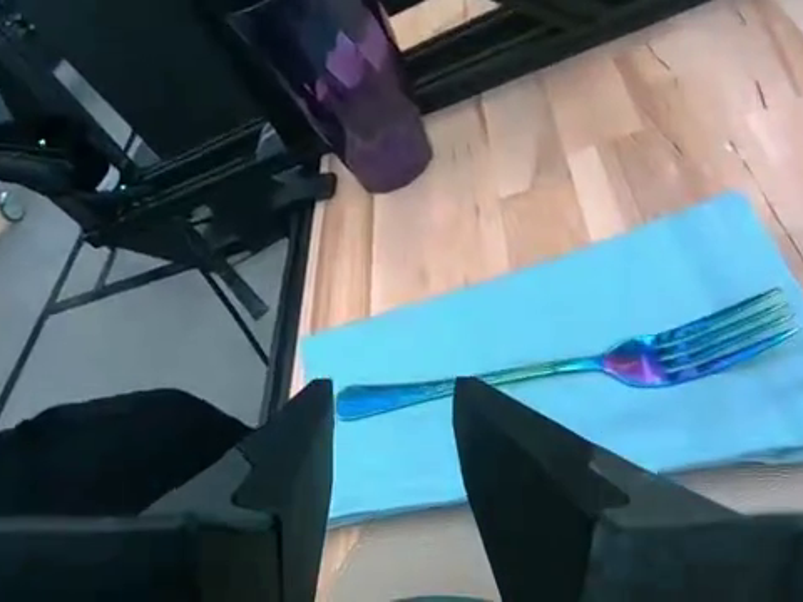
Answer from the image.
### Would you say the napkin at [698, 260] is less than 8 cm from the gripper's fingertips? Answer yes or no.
No.

